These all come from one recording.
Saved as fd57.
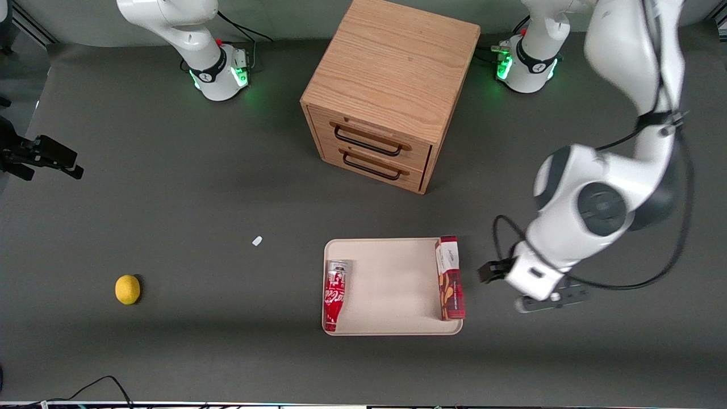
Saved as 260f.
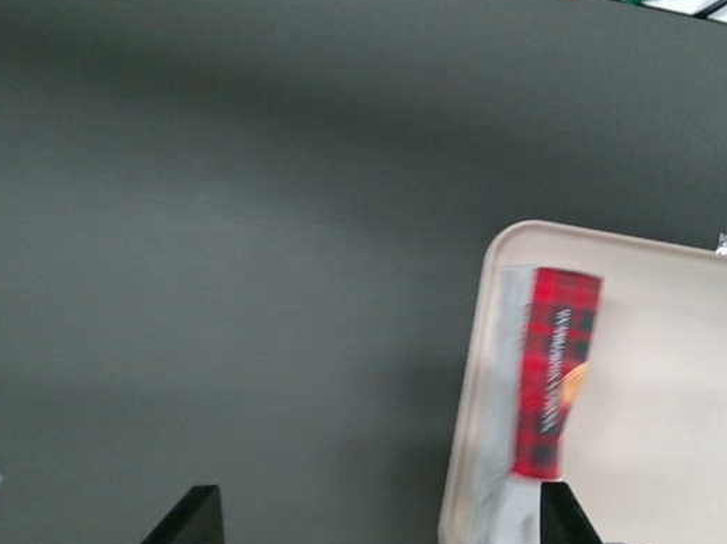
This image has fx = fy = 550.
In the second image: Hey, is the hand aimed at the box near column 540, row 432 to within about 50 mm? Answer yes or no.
no
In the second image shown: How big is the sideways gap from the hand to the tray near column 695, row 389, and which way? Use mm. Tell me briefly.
About 232 mm right, I think.
